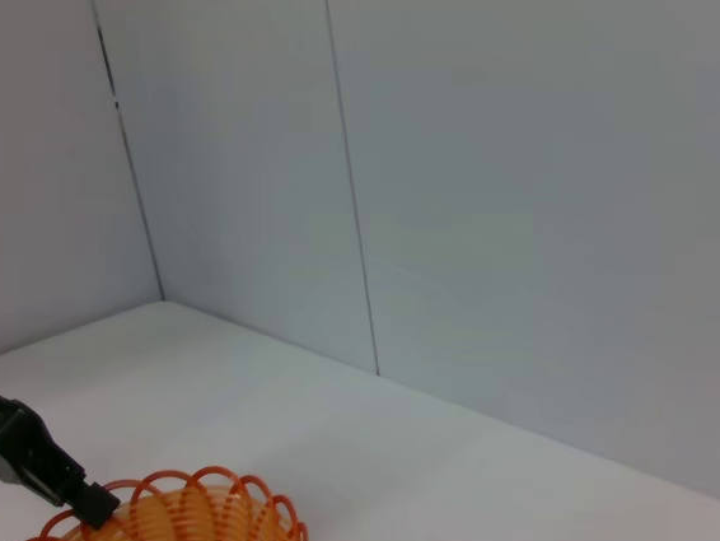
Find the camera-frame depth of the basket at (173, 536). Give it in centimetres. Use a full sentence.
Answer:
The range from the camera to the basket at (173, 536) is 41.2 cm.
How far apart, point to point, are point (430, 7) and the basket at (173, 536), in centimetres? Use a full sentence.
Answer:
The distance from point (430, 7) to the basket at (173, 536) is 33.5 cm.
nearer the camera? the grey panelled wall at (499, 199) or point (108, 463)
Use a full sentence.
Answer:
Weighing the grey panelled wall at (499, 199) against point (108, 463) for camera distance, the nearer is the grey panelled wall at (499, 199).
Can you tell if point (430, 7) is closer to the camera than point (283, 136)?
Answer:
Yes
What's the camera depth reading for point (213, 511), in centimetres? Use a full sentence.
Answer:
The estimated depth of point (213, 511) from the camera is 41.3 cm.
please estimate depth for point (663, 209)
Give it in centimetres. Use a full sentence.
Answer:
The photo places point (663, 209) at a depth of 39.5 cm.
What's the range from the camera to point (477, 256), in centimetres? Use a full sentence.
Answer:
Along the camera's viewing axis, point (477, 256) is 50.7 cm out.
